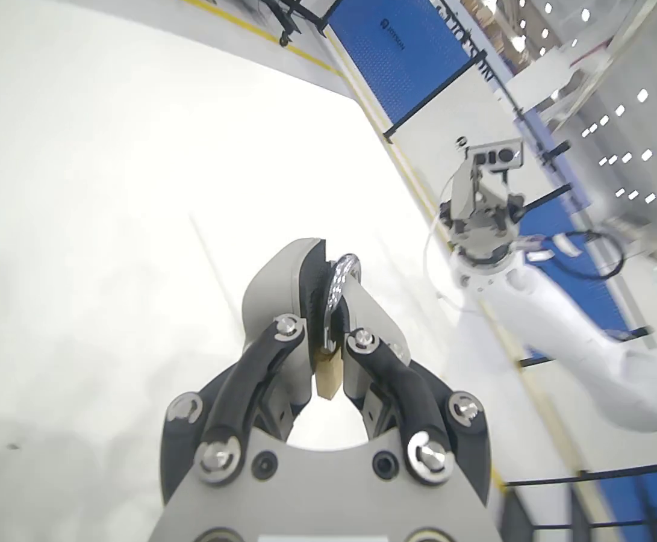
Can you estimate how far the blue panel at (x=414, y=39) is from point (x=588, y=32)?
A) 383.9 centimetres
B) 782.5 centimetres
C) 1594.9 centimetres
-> A) 383.9 centimetres
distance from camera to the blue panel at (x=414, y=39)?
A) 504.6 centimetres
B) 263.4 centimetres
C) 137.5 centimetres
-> B) 263.4 centimetres
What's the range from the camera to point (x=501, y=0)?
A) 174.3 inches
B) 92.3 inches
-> A) 174.3 inches
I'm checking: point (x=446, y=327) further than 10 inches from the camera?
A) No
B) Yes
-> B) Yes
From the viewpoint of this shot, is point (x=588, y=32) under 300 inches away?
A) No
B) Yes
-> B) Yes
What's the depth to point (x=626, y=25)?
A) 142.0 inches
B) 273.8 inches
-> A) 142.0 inches
